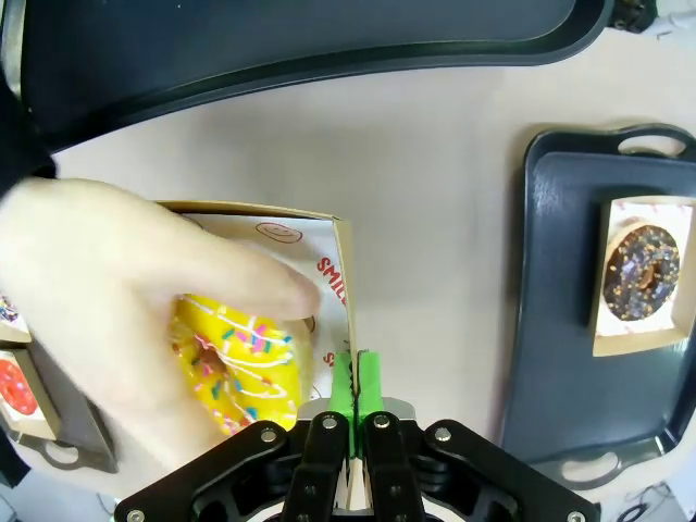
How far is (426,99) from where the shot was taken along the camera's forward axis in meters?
0.291

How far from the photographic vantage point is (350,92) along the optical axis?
29.4 centimetres

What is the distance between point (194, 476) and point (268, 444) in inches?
0.89

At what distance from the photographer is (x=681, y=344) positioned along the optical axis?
340 millimetres

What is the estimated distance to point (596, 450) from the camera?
0.391 m

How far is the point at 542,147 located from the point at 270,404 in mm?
271

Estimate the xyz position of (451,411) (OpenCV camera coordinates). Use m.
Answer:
(0.107, 0.147, 0.384)

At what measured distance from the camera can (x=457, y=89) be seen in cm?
28.6

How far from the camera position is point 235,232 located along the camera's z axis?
148mm

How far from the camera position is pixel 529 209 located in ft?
0.998

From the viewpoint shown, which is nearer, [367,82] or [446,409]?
[367,82]

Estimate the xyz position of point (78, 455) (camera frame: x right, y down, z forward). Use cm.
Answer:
(-41.5, 28.3, 45.4)

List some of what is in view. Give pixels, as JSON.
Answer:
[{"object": "yellow donut", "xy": [243, 361]}]

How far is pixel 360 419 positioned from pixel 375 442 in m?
0.017

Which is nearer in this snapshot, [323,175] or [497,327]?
[323,175]

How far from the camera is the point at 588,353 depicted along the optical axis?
0.347m

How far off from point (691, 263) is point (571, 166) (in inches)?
6.84

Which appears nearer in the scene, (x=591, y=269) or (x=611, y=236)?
(x=611, y=236)
